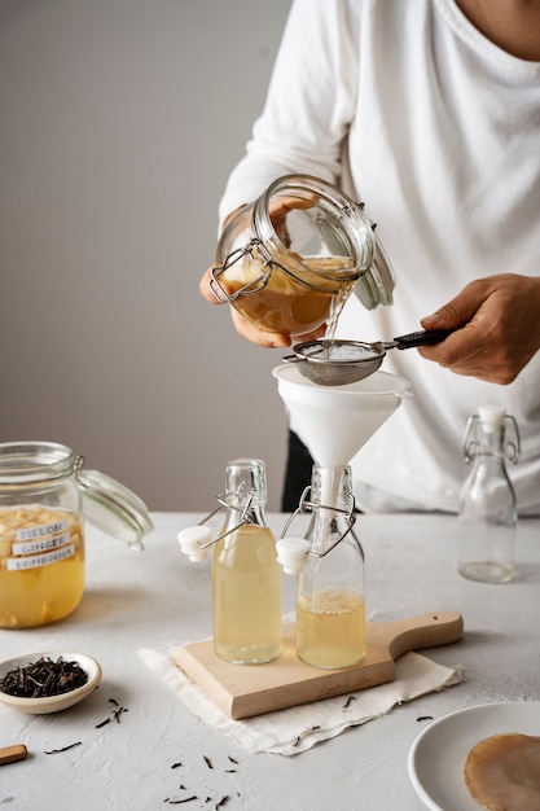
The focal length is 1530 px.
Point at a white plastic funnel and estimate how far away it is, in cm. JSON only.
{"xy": [338, 411], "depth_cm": 133.6}
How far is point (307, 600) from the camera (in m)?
1.39
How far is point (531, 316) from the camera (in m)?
1.52
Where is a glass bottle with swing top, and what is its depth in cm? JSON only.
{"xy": [329, 574], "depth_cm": 139.3}
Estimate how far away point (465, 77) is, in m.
1.71
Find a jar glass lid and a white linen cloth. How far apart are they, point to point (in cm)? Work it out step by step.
Jar glass lid: at (114, 508), depth: about 159.5 cm
White linen cloth: at (307, 715), depth: about 132.2 cm
Gap in the image plane: about 25.3 cm
Depth gap = 159.5 - 132.2 = 27.3 cm
Total distance = sqrt(gap in the image plane^2 + depth gap^2) = sqrt(25.3^2 + 27.3^2) = 37.2 cm
